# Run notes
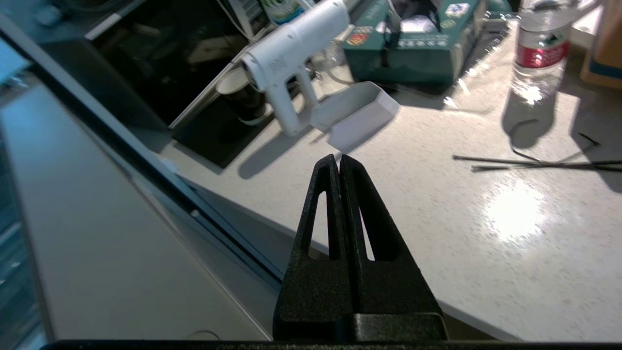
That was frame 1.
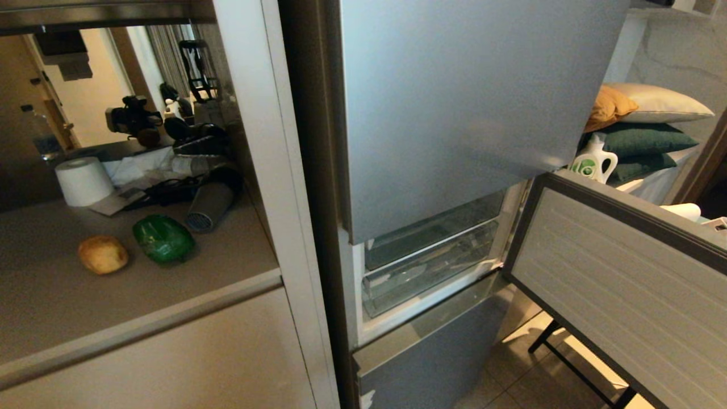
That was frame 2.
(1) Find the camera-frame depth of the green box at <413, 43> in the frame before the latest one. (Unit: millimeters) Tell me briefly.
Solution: It's roughly 573 mm from the lens.
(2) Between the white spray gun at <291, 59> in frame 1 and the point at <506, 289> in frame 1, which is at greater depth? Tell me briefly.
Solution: The white spray gun at <291, 59> in frame 1 is deeper.
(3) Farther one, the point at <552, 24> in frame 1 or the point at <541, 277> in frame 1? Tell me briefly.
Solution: It would be the point at <552, 24> in frame 1.
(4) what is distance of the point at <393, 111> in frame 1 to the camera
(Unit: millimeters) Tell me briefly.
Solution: The depth is 590 mm.
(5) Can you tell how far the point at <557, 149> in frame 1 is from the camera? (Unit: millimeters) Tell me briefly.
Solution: That's 437 mm.
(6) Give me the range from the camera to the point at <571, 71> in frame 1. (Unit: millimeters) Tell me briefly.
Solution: Looks like 509 mm.
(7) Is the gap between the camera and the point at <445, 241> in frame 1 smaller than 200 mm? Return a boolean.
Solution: False
